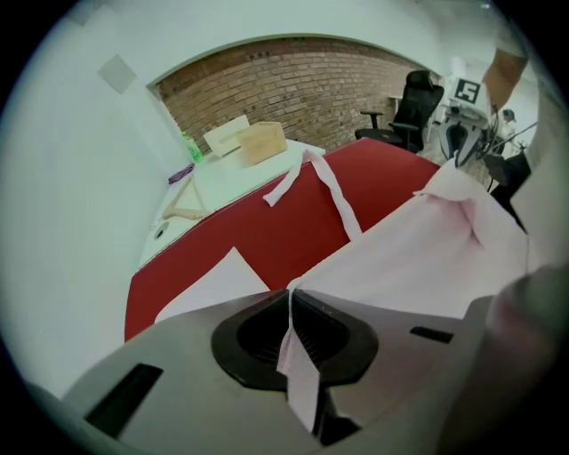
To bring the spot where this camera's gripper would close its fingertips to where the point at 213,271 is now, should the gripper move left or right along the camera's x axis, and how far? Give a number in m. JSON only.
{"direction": "left", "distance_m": 0.116}

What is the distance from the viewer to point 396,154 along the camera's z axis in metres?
0.25

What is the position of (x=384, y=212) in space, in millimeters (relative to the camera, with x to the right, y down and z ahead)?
(135, -17, 166)

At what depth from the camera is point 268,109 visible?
91.7 cm

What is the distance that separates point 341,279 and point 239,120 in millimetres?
681

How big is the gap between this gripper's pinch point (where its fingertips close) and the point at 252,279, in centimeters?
7.0

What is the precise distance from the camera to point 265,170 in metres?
0.33

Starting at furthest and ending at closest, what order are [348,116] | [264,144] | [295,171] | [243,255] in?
[348,116] → [264,144] → [295,171] → [243,255]

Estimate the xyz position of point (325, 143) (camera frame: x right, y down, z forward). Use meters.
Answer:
(0.417, -0.919, 1.354)

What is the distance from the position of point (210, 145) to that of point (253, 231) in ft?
1.79

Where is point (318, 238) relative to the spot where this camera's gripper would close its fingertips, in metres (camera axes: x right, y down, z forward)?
(0.030, -0.036, 0.058)

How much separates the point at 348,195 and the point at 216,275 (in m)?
0.23

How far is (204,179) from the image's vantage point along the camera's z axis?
17.49 inches

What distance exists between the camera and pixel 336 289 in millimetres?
124

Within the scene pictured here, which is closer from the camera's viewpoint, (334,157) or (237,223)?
(237,223)

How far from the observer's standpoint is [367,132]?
3.349 feet

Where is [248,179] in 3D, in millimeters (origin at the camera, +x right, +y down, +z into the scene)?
(-103, -117, 326)

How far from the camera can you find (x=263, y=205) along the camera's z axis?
0.788 ft

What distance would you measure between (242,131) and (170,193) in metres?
0.44

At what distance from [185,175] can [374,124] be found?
1701mm

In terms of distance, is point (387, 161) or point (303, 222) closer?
point (303, 222)

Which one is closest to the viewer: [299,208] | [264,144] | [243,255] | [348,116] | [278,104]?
[243,255]

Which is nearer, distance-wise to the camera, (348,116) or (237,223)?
(237,223)

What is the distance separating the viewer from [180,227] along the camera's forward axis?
0.932 ft

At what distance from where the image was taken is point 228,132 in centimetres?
48.6

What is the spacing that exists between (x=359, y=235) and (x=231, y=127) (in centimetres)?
63.6

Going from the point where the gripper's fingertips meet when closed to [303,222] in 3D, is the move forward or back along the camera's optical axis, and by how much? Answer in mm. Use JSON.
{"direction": "forward", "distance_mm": 81}
